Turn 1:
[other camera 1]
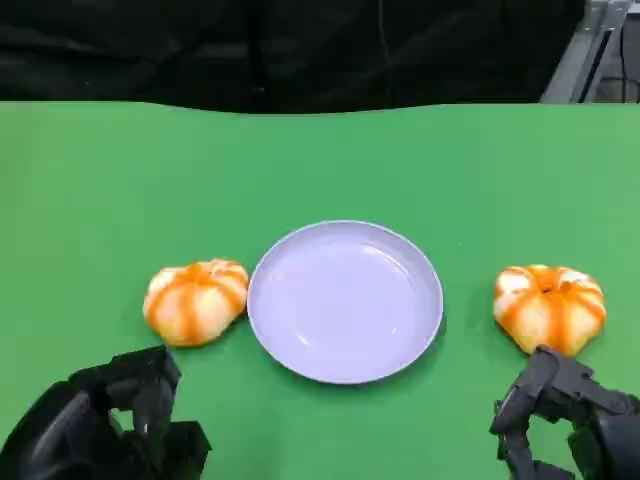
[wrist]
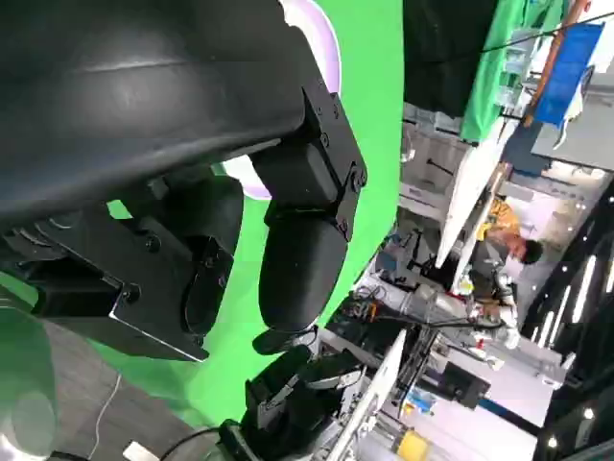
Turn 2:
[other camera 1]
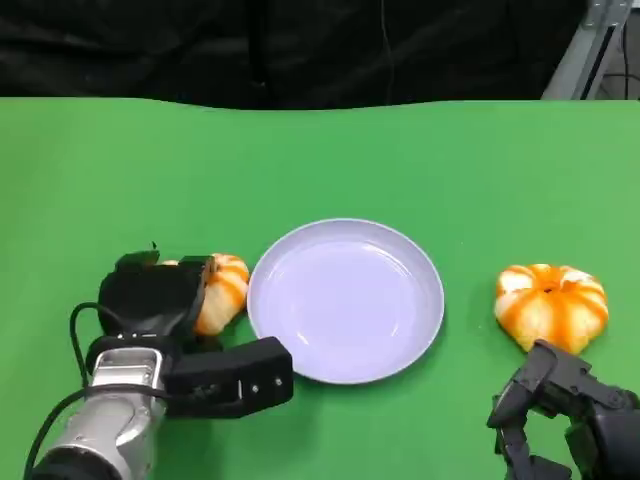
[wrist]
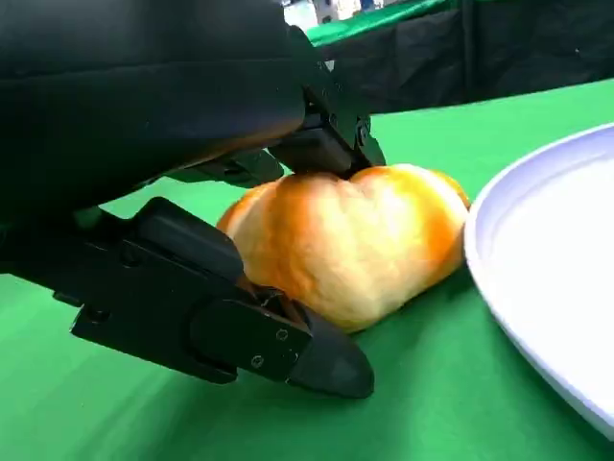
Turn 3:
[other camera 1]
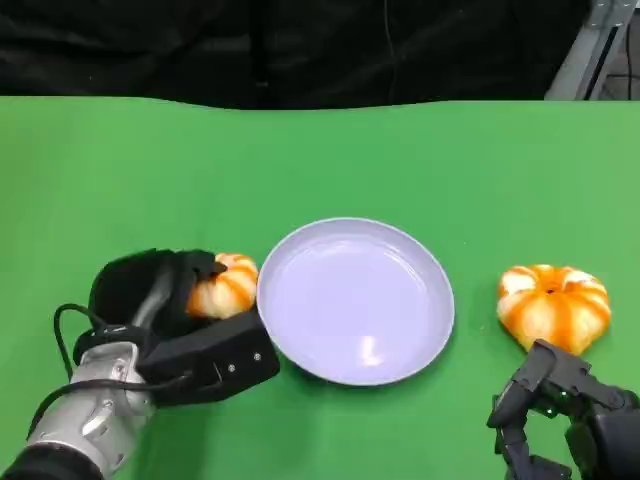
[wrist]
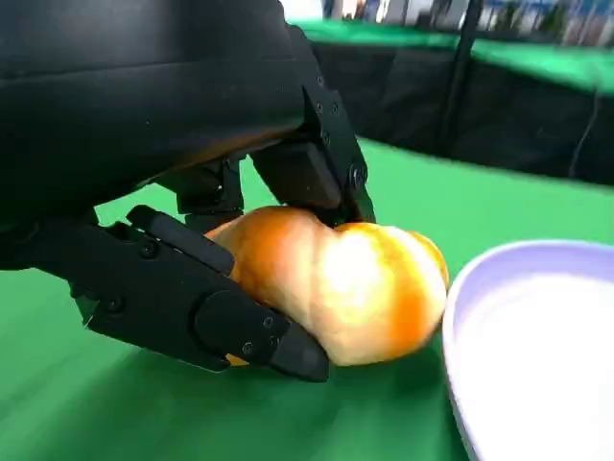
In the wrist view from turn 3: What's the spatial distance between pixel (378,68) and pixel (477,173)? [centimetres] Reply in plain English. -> Going straight from pixel (378,68) to pixel (477,173) covers 34.9 cm.
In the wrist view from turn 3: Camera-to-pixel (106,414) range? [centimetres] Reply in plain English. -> Along the camera's viewing axis, pixel (106,414) is 12.9 cm out.
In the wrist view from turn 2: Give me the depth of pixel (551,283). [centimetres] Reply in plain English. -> Pixel (551,283) sits 12.0 cm from the camera.
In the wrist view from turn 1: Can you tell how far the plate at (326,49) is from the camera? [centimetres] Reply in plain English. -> In camera coordinates, the plate at (326,49) has a depth of 40.4 cm.
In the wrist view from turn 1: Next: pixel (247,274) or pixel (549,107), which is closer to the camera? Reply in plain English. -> Of pixel (247,274) and pixel (549,107), the shallower in depth is pixel (247,274).
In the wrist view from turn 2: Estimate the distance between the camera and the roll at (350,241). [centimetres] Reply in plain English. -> The camera is separated from the roll at (350,241) by 11.6 cm.
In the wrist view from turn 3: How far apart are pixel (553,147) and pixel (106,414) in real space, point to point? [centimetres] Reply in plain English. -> distance from pixel (553,147) to pixel (106,414) is roughly 77.0 cm
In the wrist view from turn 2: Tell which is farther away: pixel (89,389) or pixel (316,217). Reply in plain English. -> Given pixel (89,389) and pixel (316,217), the farther one from the lens is pixel (89,389).
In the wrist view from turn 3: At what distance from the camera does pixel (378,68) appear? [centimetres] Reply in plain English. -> Looking through the camera, pixel (378,68) is about 64.3 cm away.
